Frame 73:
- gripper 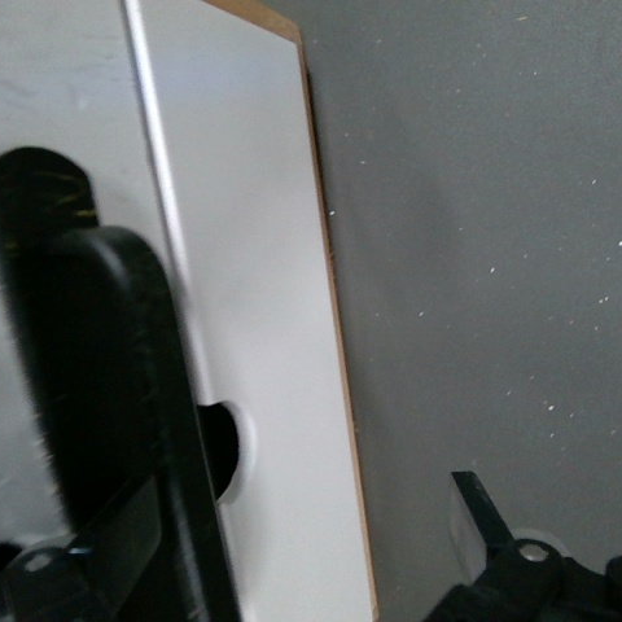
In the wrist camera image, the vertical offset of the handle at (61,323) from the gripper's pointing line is 6.4 centimeters up.
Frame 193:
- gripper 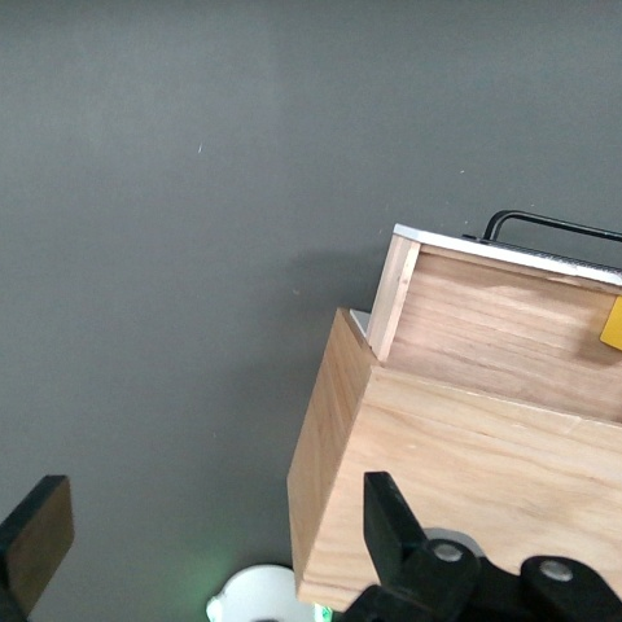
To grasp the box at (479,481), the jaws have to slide right.
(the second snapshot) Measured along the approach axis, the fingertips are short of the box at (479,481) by 28.1 centimeters.
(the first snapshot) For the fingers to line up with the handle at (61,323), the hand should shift 5.7 centimeters left.
